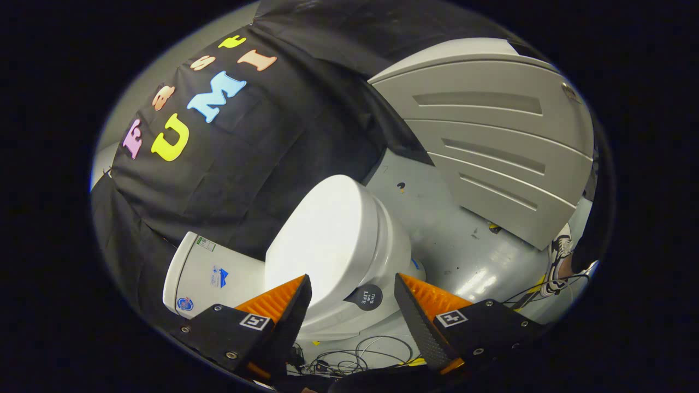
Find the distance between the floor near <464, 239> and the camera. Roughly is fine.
51 centimeters
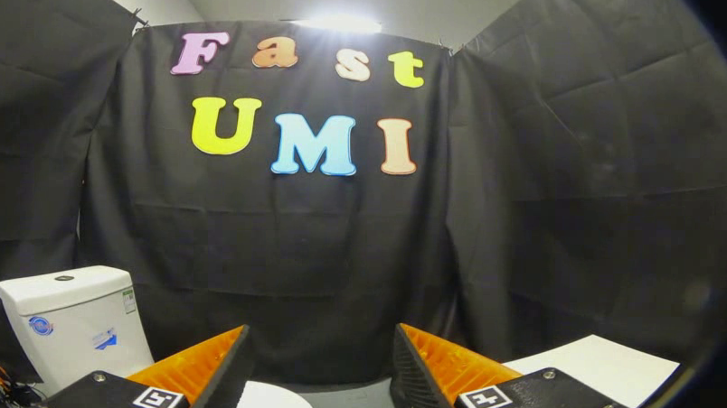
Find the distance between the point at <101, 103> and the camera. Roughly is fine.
96 centimeters
